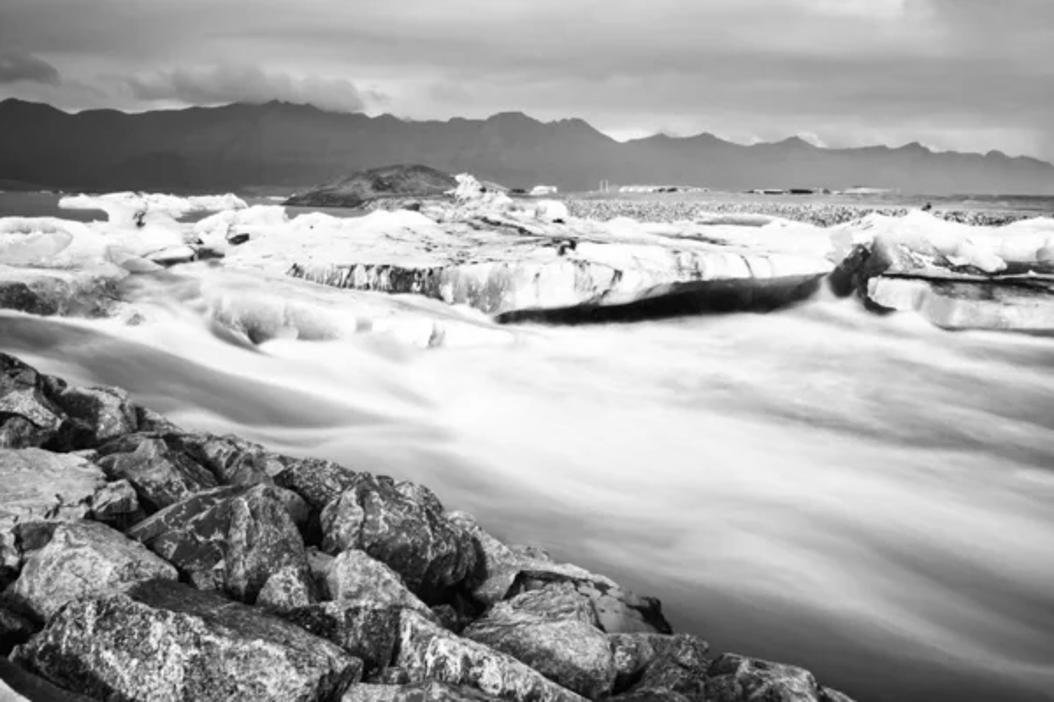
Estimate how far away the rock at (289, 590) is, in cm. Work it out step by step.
Edges: (256, 596), (316, 596)
True span ≈ 28.6 cm
Apparent span = 316 - 256 = 60 px
Focal length ≈ 870 px
Depth = focal length * true span / apparent span = 870 * 28.6 / 60 = 414.7 cm
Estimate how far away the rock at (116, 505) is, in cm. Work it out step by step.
Edges: (88, 514), (145, 514)
True span ≈ 31.6 cm
Apparent span = 145 - 88 = 57 px
Depth = focal length * true span / apparent span = 870 * 31.6 / 57 = 482.3 cm
